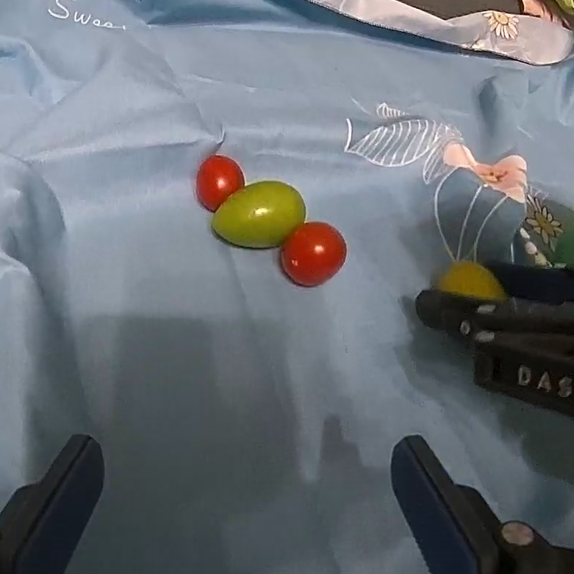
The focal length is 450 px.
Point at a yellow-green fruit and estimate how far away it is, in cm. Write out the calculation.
Position in the image: (261, 213)
Opposite edges: (232, 243), (289, 185)
Size in the image = √((289 - 232)² + (243 - 185)²) = 81 px
Real size ≈ 4.1 cm
Distance from the camera = focal length · real size / size in the image = 450 · 4.1 / 81 = 22.8 cm
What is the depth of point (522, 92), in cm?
44.6
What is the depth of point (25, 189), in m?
0.177
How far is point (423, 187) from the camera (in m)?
0.276
